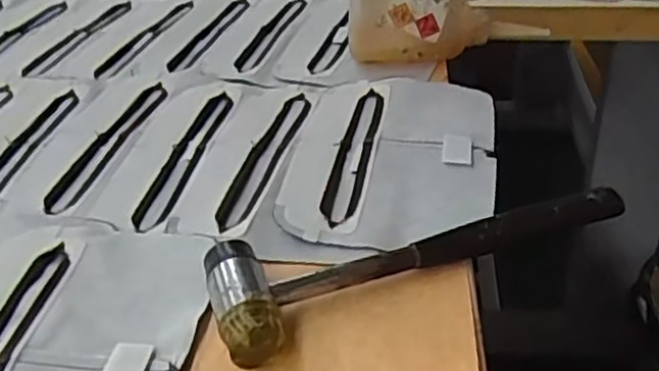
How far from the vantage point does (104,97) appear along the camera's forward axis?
56.6 centimetres

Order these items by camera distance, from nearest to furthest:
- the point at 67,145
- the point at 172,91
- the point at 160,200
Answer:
1. the point at 160,200
2. the point at 67,145
3. the point at 172,91

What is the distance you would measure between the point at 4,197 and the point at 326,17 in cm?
33.6

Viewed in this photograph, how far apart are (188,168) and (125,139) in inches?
2.38

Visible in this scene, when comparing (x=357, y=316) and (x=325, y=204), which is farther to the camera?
(x=325, y=204)

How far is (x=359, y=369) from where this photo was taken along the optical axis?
1.112 ft

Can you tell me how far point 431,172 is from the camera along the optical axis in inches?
17.81

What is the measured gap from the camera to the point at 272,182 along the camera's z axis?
0.452 metres

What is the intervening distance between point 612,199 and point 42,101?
41.7cm

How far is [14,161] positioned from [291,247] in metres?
0.215

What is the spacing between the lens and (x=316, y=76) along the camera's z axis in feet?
1.863

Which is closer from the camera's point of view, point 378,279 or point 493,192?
point 378,279

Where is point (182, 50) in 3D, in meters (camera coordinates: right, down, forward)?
(-0.125, -0.116, 0.624)

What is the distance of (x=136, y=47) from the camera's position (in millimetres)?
641

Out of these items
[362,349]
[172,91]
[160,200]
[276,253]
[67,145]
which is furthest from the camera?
[172,91]

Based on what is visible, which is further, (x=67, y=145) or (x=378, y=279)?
(x=67, y=145)

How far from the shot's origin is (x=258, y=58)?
60.2cm

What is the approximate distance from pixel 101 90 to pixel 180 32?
0.115 meters

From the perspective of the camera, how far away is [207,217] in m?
0.430

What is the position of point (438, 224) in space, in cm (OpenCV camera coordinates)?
(6.4, 2.3, 42.2)

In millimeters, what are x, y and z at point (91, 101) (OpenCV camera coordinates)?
(-179, -64, 561)

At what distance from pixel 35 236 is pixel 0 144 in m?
0.122

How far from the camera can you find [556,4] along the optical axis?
2.223 ft
